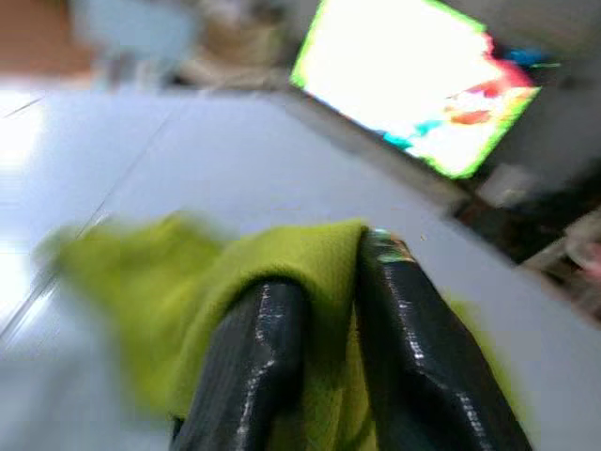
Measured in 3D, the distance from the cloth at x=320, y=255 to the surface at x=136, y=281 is 0.213 m.
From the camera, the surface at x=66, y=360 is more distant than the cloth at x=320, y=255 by 0.113 m.
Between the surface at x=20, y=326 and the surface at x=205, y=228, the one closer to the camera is the surface at x=20, y=326.
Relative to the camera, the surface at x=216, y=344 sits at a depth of 0.063 m.
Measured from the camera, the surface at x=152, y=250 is 0.278 m away.
